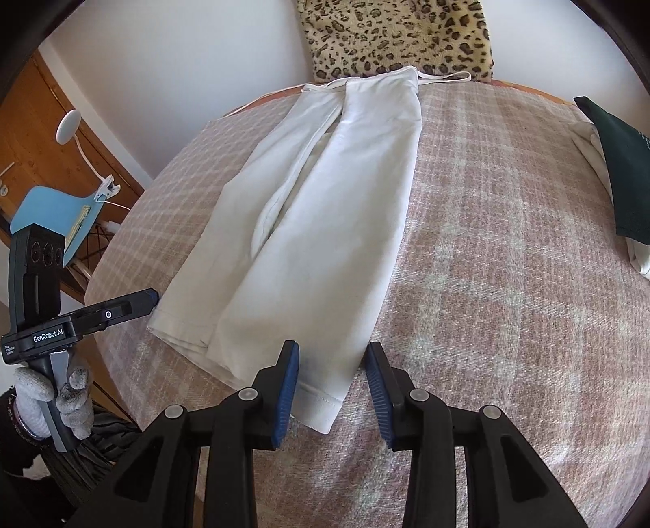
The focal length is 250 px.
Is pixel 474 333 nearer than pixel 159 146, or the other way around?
pixel 474 333

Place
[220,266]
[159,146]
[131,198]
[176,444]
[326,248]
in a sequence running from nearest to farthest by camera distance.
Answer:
[176,444]
[326,248]
[220,266]
[159,146]
[131,198]

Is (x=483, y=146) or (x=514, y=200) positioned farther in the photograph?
(x=483, y=146)

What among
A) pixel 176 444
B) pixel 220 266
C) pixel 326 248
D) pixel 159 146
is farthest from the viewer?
pixel 159 146

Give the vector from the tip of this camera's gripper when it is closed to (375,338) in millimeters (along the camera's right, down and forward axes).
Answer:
(25, -7, 0)

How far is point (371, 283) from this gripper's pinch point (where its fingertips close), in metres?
0.043

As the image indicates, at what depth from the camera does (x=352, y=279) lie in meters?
0.138

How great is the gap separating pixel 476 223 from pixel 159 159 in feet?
5.287

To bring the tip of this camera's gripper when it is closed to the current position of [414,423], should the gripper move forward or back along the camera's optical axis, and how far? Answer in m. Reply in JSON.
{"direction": "back", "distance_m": 0.062}

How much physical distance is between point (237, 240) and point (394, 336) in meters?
0.139

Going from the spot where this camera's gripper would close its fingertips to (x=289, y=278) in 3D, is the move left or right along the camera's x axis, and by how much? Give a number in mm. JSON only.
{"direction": "left", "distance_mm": 24}

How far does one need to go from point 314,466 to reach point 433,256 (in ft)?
0.441

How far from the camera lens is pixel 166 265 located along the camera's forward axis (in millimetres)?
234

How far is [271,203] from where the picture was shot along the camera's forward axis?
18.5cm

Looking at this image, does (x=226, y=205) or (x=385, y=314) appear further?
(x=226, y=205)

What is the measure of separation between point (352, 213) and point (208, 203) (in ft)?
0.630

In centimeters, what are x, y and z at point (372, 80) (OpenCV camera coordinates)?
(6.3, -27.9, 25.8)

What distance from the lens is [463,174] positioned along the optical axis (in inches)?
6.35

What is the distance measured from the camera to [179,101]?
0.676m

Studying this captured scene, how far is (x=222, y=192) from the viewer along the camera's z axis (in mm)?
230

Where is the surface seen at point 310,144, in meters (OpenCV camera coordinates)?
(-0.016, -0.135, 0.218)

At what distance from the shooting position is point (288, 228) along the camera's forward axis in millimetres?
168

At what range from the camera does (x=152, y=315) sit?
188 millimetres

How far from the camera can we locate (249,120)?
0.387 m

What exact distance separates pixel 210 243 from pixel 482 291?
210mm

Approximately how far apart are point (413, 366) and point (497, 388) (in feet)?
0.152

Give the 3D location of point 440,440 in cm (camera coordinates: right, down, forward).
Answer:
(3.1, 4.3, 5.4)
